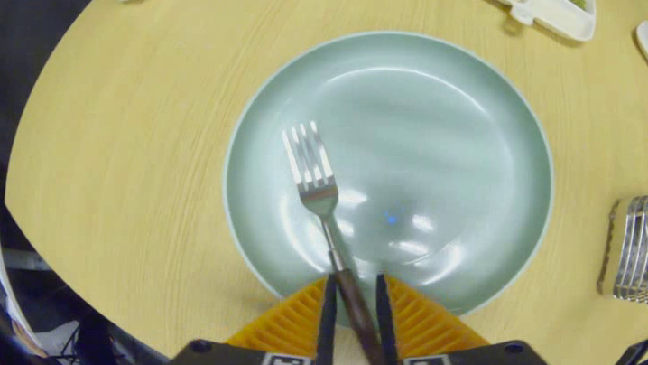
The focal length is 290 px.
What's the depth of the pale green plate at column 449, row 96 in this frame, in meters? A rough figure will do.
The camera is 0.18 m from the pale green plate at column 449, row 96.
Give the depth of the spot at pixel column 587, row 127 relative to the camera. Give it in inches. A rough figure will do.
I'd say 6 in.
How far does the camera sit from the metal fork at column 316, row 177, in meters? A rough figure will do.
The depth is 0.18 m.
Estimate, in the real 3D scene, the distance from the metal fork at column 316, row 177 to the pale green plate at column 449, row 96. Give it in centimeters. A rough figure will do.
About 11 cm apart.
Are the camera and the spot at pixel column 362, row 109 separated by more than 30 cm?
No
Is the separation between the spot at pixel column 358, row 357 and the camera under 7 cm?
No
